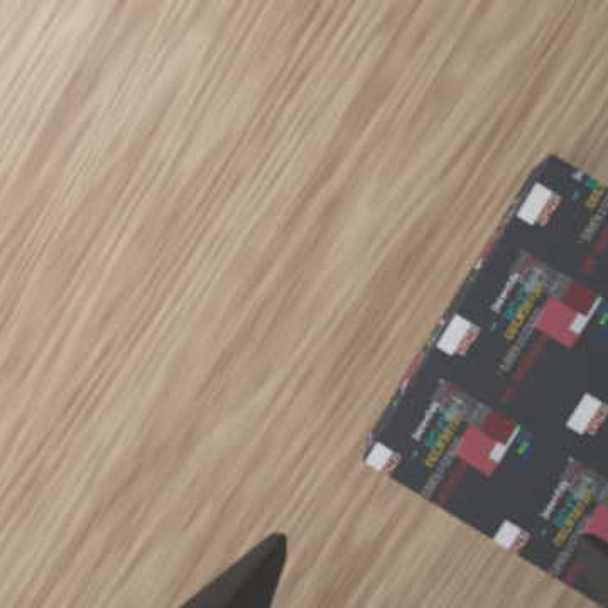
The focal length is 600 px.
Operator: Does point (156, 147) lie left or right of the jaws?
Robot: left
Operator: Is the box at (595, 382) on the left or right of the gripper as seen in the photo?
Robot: right
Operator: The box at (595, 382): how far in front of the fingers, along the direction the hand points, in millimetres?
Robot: ~96 millimetres
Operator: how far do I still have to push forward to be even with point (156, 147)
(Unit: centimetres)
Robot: ~12.9 centimetres
